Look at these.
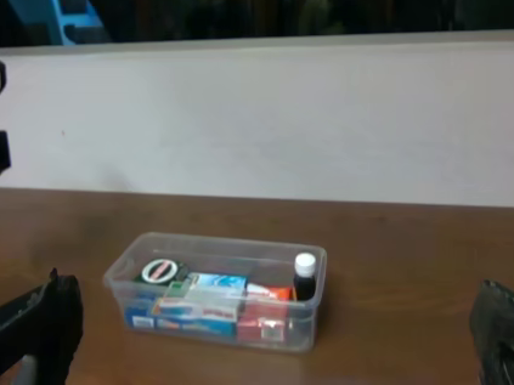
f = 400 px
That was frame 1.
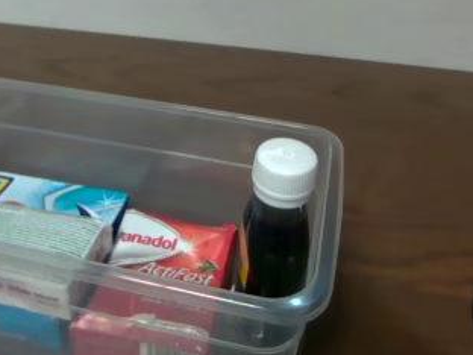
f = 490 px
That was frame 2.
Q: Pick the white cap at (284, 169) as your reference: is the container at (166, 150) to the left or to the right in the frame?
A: left
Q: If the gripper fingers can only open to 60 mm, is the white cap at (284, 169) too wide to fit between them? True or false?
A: false
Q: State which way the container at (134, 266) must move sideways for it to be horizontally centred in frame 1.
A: right
